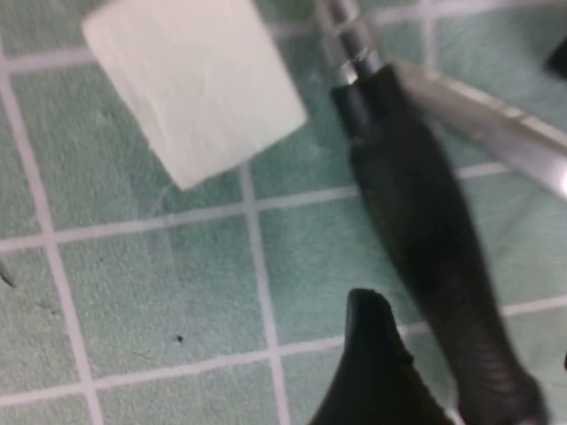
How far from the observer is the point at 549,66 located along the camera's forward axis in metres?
0.133

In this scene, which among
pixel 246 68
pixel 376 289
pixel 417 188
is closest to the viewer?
pixel 246 68

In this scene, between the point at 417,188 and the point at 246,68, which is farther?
the point at 417,188

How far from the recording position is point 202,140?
0.088 metres

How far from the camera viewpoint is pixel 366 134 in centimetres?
12.2

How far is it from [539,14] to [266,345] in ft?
0.351

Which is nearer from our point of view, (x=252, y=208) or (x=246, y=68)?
(x=246, y=68)

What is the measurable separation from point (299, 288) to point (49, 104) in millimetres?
74

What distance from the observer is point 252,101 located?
87 millimetres

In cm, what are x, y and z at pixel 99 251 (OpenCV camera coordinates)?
(-4.4, 0.6, 13.2)

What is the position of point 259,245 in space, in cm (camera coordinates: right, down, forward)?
(-0.5, 0.5, 13.6)

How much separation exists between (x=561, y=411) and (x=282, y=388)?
8.3 cm

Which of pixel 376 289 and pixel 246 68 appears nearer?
pixel 246 68

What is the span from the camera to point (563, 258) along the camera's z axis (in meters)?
0.147

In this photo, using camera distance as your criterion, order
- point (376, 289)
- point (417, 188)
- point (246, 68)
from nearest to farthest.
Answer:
point (246, 68) < point (417, 188) < point (376, 289)

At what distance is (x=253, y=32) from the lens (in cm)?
8.4

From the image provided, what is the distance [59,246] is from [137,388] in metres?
0.042

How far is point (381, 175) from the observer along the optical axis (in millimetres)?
123

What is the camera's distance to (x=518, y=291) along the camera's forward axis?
0.148 metres

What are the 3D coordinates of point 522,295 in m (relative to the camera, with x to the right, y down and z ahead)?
(0.066, 0.019, 0.148)

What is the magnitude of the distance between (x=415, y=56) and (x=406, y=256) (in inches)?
1.90

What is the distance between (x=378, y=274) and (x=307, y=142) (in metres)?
0.039

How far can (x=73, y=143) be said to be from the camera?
4.97 inches
